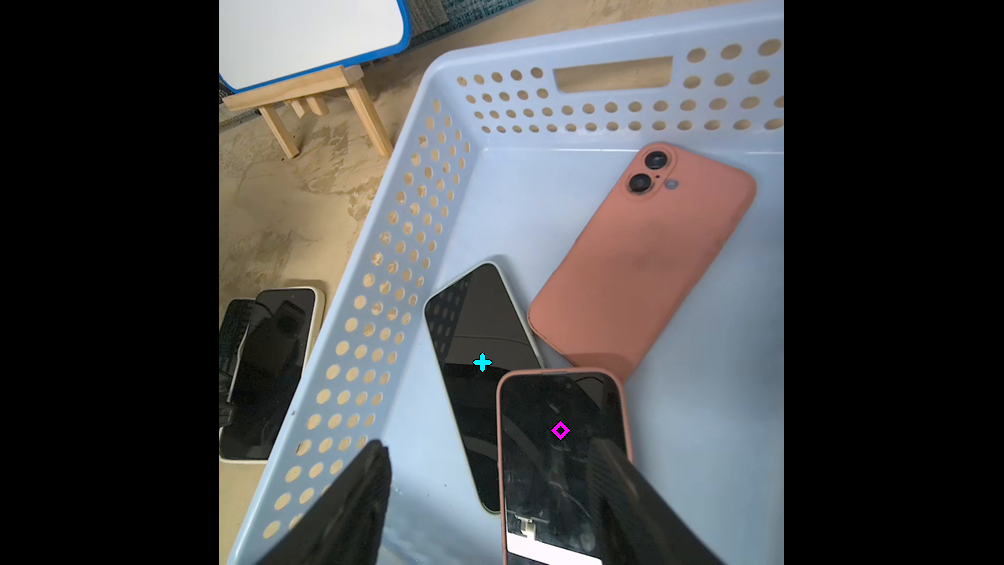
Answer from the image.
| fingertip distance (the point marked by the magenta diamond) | 10.8cm |
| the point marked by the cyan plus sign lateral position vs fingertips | left by 0.6cm |
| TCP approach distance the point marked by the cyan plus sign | 11.7cm |
